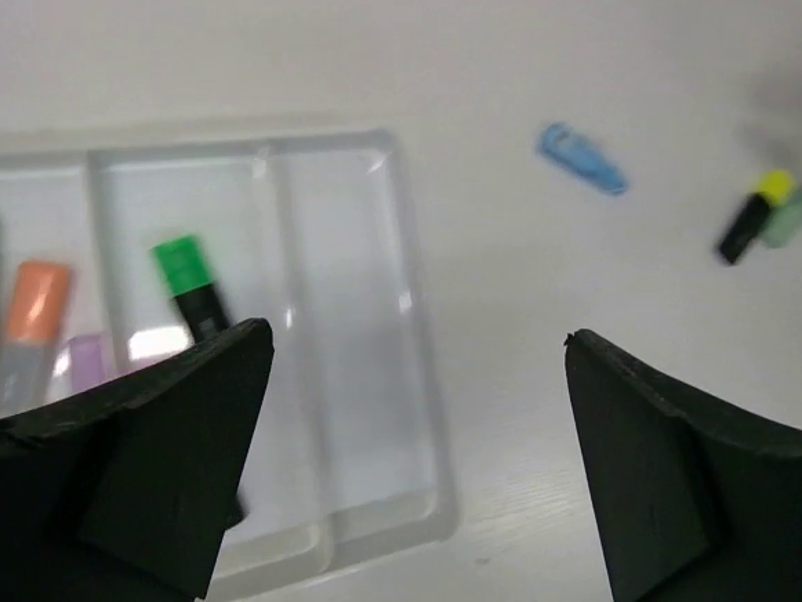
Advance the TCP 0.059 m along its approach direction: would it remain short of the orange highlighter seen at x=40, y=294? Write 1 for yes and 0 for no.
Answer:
1
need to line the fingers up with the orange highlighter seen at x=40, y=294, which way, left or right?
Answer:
To center on the orange highlighter seen at x=40, y=294, the arm must translate left.
